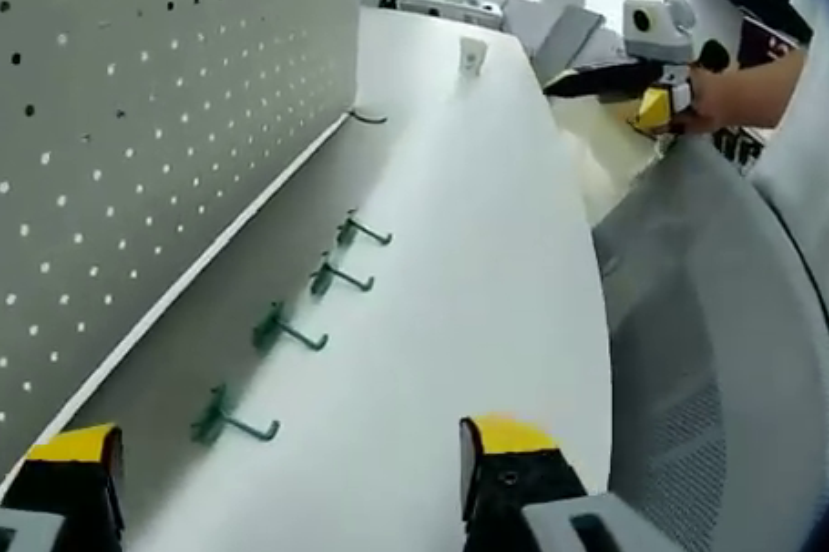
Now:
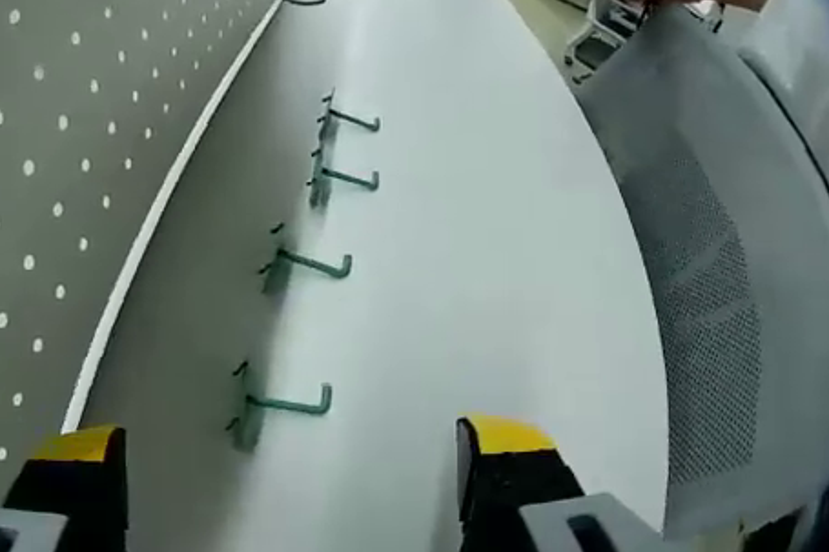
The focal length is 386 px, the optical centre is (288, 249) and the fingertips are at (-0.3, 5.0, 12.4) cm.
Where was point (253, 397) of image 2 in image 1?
[220, 412]
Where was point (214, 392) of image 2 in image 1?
[191, 398]
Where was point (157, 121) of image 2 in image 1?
[191, 219]
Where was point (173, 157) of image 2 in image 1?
[199, 253]
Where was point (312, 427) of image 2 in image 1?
[257, 446]
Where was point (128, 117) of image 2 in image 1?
[165, 212]
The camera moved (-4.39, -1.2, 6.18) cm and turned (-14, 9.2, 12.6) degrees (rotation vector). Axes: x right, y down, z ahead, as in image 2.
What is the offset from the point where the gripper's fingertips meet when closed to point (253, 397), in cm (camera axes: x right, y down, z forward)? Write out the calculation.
Match in image 1: (220, 412)
Lens distortion: too large to triangulate
Depth ≈ 17.1 cm
Right of the camera ≈ -1.7 cm
Down from the camera ≈ 7.0 cm
From the fingertips = (right, down, depth) − fingertips = (-1.7, 7.0, 17.1) − (-0.3, 5.0, 12.4) = (-1.4, 2.0, 4.7) cm
If I closed now, would that point be between the fingertips? no
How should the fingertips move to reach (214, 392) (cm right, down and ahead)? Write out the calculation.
Match in image 1: (191, 398)
Lens distortion: too large to triangulate
Depth ≈ 17.4 cm
Right of the camera ≈ -3.6 cm
Down from the camera ≈ 6.9 cm
From the fingertips = (right, down, depth) − fingertips = (-3.6, 6.9, 17.4) − (-0.3, 5.0, 12.4) = (-3.3, 1.9, 5.0) cm
If I closed now, would that point be between the fingertips? no
